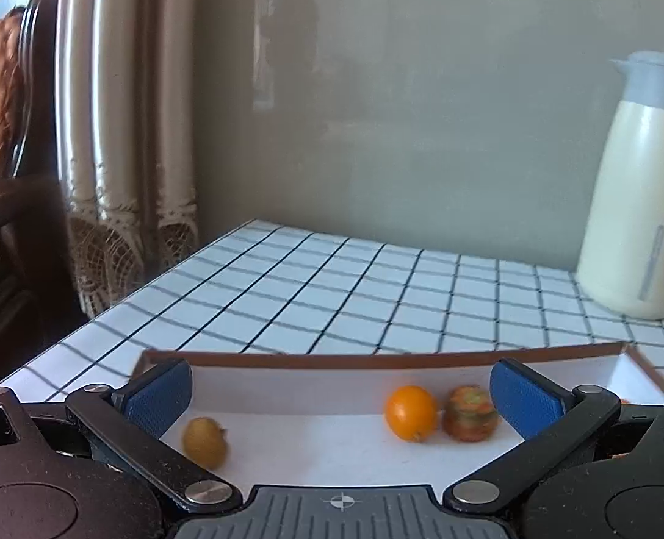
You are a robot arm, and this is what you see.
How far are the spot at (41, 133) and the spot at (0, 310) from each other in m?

Around 0.282 m

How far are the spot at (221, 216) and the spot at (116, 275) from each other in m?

Around 0.185 m

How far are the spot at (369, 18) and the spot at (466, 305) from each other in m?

Around 0.369 m

